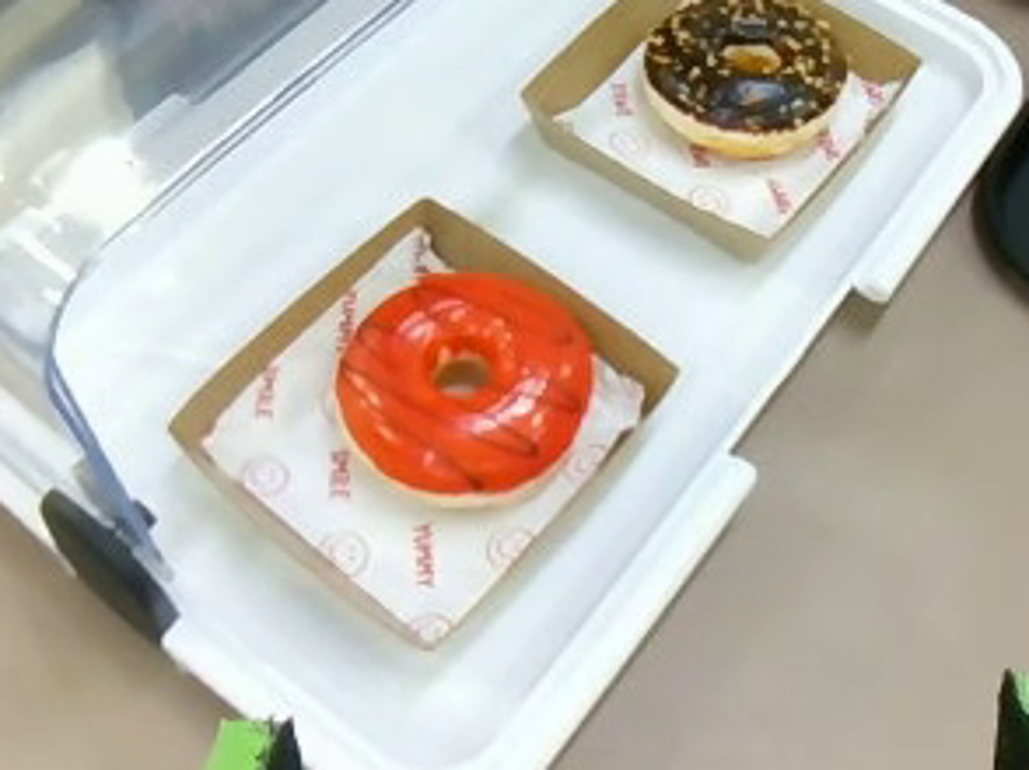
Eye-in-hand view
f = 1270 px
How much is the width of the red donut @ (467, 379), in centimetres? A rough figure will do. 9 centimeters.
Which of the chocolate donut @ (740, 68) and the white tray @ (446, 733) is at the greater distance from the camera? The chocolate donut.
